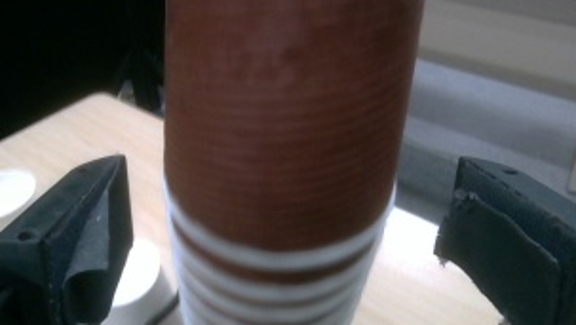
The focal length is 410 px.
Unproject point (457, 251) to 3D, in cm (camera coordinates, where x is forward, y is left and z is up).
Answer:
(9.7, -3.7, -2.0)

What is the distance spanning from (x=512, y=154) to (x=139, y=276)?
5.784 ft

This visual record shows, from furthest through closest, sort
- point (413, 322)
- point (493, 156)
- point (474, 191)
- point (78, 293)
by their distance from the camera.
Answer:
point (493, 156) > point (413, 322) > point (474, 191) > point (78, 293)

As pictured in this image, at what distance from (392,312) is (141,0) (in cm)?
124.2

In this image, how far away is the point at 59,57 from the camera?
3.579 ft

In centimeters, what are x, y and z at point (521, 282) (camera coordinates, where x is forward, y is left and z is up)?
(7.9, -4.2, -2.1)

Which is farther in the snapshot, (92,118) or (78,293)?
(92,118)

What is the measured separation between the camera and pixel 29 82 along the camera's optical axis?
102.0 cm

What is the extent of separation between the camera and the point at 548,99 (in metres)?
2.08

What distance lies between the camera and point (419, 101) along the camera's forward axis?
201.0 cm

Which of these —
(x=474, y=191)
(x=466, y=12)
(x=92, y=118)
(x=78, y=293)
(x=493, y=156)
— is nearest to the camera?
(x=78, y=293)

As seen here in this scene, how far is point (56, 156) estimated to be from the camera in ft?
1.96

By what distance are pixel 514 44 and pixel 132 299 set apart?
1525 millimetres

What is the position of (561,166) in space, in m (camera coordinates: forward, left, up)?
(1.694, -1.052, -0.012)

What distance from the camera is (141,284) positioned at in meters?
0.28

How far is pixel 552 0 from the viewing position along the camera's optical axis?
131.4 centimetres

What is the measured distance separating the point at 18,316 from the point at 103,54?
4.400 feet

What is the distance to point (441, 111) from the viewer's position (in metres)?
1.95

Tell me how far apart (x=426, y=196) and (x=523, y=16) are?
0.67 metres

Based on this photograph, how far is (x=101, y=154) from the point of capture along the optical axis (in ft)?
1.99

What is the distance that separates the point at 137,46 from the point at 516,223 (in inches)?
56.88

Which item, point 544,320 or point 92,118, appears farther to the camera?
point 92,118
